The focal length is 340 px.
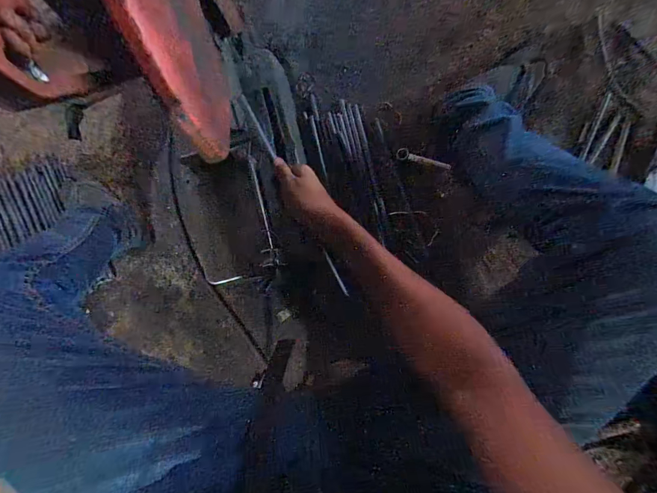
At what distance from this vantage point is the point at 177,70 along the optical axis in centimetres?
30.4

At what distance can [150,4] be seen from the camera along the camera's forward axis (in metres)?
0.291

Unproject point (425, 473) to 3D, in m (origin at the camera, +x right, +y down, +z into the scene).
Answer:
(0.092, 0.214, 0.317)

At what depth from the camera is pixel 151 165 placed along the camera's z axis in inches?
31.25

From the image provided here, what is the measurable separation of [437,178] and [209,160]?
0.459 metres

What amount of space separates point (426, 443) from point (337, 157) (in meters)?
0.556

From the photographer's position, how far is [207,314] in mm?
763

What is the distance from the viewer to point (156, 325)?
780 millimetres

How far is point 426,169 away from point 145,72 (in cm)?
52.1

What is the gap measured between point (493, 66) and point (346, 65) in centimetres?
29.4

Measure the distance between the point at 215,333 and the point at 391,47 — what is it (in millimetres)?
732

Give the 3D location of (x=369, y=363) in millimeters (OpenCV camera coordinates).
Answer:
(48, 137, 394)

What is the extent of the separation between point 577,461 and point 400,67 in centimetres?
71.5

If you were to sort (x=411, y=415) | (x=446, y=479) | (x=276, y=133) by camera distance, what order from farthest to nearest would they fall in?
(x=276, y=133)
(x=411, y=415)
(x=446, y=479)

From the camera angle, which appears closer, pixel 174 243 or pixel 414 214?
pixel 414 214

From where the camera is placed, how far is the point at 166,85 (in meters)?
0.292

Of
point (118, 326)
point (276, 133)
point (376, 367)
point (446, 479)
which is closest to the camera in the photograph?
point (446, 479)

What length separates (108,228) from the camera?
0.798m

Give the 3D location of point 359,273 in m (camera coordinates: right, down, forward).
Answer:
(0.039, 0.035, 0.425)

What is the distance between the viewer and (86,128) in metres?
0.844

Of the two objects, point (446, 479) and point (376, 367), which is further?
point (376, 367)

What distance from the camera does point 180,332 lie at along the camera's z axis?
0.765m
